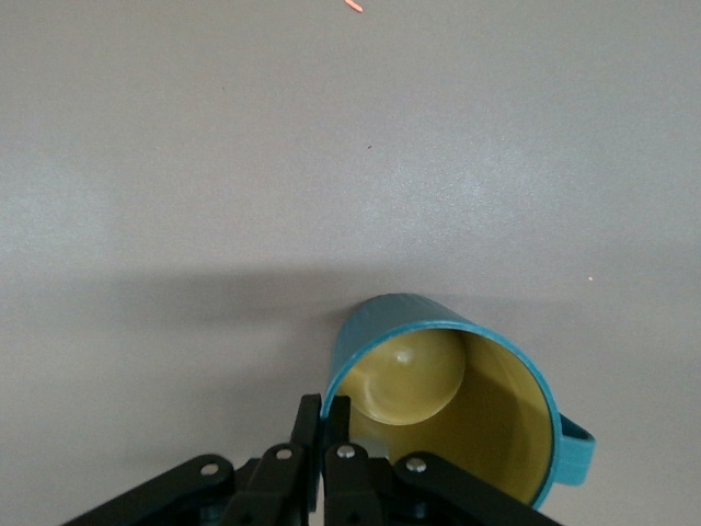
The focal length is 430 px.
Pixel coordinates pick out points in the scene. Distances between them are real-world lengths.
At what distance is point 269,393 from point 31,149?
0.599 ft

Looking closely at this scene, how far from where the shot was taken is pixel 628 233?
219 mm

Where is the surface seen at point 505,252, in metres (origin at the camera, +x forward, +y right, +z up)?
(0.221, 0.080, 0.006)

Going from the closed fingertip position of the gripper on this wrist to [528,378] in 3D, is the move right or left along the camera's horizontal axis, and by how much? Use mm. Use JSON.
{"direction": "right", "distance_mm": 75}

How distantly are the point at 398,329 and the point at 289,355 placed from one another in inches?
4.02

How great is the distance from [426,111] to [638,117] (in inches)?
4.28

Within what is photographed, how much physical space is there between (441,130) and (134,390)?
215 mm

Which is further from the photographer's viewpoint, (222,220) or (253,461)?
(222,220)

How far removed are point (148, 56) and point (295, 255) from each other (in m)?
0.130

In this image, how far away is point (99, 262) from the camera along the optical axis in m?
0.226

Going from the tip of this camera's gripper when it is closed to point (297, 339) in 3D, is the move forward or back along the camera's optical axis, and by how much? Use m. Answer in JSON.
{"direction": "forward", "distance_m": 0.062}

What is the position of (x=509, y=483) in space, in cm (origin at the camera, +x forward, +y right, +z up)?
(15.8, 5.9, -8.2)

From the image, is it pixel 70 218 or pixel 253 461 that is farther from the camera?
pixel 70 218

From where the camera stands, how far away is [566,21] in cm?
21.4

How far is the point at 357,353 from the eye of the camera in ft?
0.460

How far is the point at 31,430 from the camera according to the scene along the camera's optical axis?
232 mm

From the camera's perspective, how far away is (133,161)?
0.223 m

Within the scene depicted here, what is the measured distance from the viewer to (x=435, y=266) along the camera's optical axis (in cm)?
22.2

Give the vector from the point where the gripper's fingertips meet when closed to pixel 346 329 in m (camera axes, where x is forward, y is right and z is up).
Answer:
(0.041, 0.008, 0.029)

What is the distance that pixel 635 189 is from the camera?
218 millimetres

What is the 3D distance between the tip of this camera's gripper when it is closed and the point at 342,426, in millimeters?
29

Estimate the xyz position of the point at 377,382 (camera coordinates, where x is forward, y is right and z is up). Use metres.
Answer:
(0.218, 0.012, -0.061)

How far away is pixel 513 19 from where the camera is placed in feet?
0.704

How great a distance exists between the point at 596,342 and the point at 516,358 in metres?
0.099

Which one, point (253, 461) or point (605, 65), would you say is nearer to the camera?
point (253, 461)
